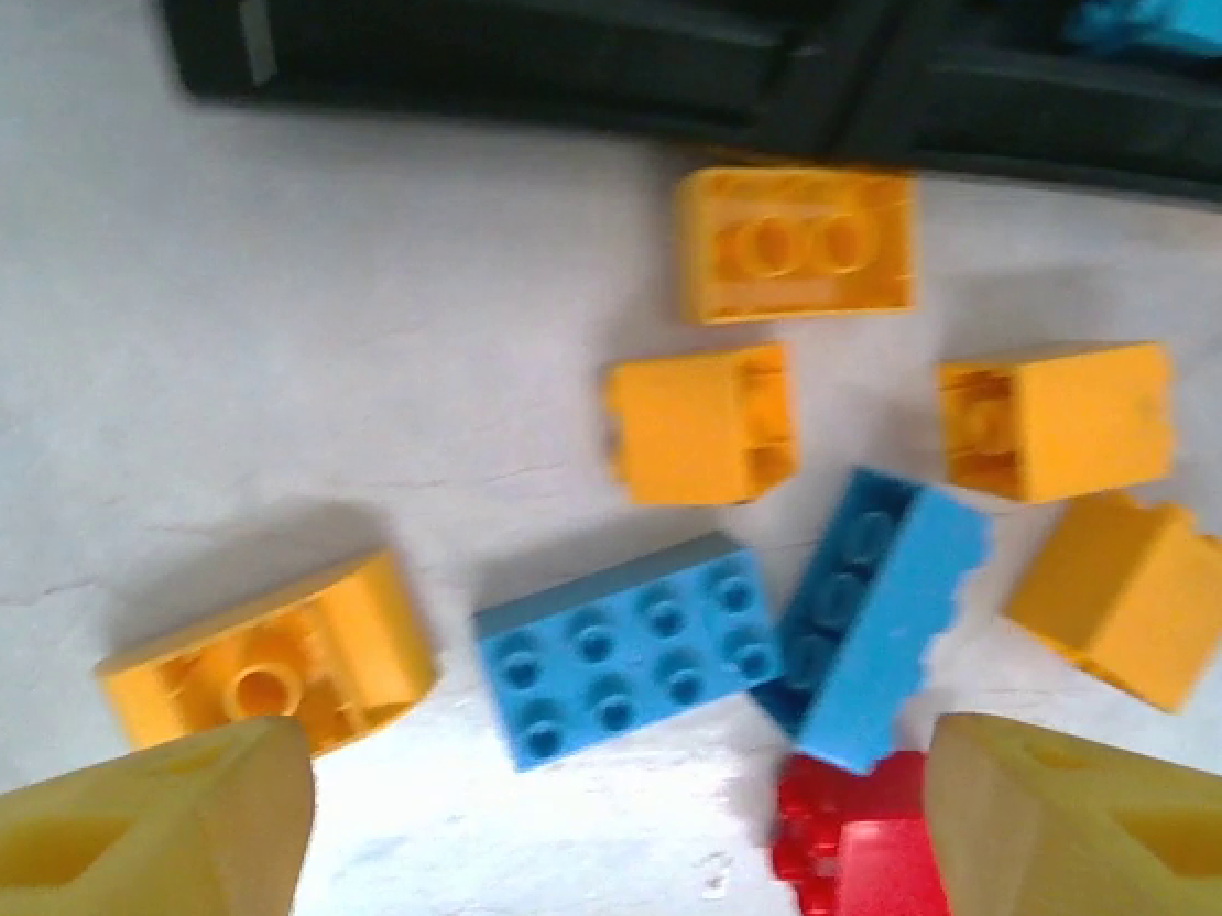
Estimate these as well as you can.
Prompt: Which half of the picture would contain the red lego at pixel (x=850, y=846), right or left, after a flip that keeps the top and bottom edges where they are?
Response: Left.

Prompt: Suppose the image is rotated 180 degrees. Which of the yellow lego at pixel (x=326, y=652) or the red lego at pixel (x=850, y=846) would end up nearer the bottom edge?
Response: The yellow lego.

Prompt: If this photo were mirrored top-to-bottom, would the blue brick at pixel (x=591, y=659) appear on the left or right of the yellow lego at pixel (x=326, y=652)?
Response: Right.

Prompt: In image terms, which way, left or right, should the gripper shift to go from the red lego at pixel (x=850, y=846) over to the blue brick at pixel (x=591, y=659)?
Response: Left.

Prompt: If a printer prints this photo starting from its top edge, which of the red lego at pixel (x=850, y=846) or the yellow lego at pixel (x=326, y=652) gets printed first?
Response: The yellow lego.

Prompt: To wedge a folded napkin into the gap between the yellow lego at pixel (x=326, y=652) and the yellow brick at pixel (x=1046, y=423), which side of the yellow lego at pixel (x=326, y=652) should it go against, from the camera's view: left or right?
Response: Right.

